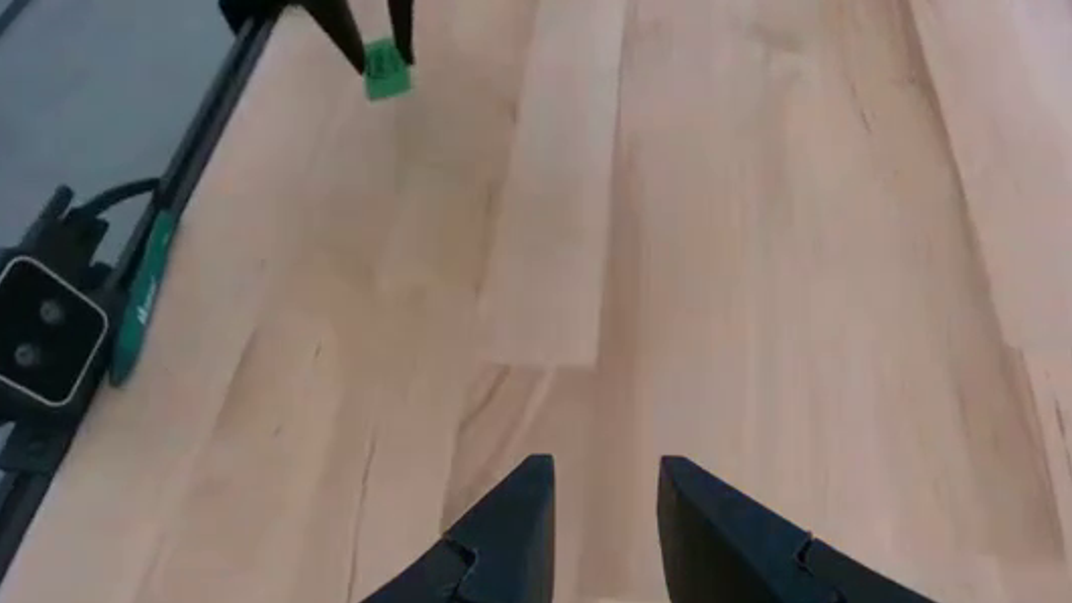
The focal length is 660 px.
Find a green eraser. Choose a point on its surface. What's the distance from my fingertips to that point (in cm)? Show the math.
Where the fingertips would meet: pixel (618, 482), depth ≈ 10.9 cm
Green eraser: pixel (387, 77), depth ≈ 27.7 cm
Ahead = object depth - fingertip depth = 27.7 - 10.9 = 16.8 cm
Right of the fingertips ≈ -8.1 cm
Down from the fingertips ≈ -14.2 cm
Straight-line distance = √(ahead² + right² + down²) = √(16.8² + (-8.1)² + (-14.2)²) = 23.4 cm
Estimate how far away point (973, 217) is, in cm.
24.8
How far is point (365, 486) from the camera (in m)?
0.221
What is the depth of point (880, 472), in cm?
20.4
